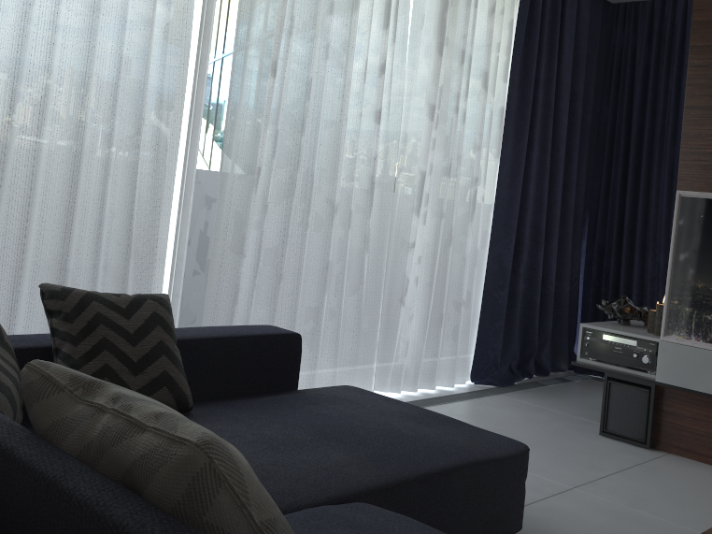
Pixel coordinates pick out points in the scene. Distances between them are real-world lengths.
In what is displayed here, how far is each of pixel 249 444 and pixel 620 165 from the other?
13.3 ft

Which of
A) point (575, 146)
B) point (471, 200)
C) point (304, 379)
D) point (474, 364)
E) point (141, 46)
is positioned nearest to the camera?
point (141, 46)

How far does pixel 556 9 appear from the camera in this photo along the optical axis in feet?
16.6

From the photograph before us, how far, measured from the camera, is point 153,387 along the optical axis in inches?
92.8

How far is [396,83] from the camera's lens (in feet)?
13.5

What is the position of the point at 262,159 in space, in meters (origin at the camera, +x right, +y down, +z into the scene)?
(-0.40, -0.46, 3.48)

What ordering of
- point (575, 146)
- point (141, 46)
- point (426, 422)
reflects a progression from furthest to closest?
point (575, 146)
point (141, 46)
point (426, 422)

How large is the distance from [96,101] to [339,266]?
1.45m

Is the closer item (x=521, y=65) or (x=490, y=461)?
(x=490, y=461)

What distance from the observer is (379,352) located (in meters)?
4.31

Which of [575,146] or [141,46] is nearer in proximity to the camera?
[141,46]

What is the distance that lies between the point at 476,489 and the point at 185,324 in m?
1.68

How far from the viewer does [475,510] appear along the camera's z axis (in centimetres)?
245

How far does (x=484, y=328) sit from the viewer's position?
16.3 ft

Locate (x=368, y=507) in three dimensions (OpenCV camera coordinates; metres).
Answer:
(0.03, 0.55, 2.00)

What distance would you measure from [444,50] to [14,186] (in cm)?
241

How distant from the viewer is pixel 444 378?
4747mm

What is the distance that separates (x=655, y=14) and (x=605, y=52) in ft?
1.37

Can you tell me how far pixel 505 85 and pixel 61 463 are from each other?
4.10 m

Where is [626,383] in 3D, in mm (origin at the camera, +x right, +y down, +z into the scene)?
(1284, 547, 4023)

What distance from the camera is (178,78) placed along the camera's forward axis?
325cm

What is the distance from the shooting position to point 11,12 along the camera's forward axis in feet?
8.97

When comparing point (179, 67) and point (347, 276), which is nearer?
point (179, 67)
